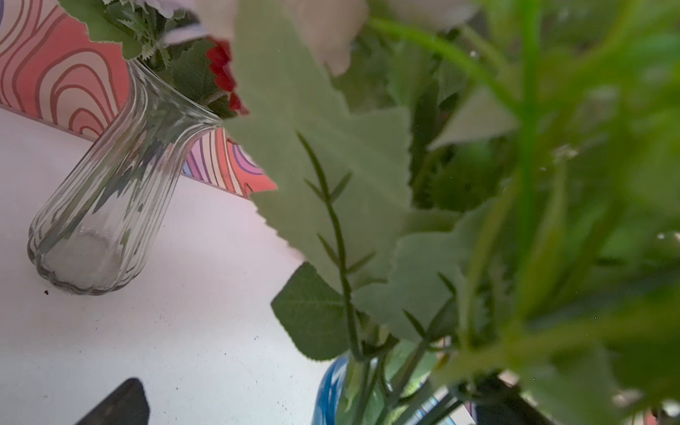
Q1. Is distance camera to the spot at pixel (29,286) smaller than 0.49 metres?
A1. yes

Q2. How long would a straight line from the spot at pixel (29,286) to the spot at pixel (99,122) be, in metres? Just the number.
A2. 0.303

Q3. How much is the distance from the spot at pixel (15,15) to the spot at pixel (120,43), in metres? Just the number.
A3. 0.352

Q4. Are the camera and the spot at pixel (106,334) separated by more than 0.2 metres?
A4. yes

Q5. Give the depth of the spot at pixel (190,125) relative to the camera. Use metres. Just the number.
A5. 0.254

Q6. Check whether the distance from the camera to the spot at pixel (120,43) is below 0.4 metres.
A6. yes

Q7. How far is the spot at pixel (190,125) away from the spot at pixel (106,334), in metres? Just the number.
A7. 0.199

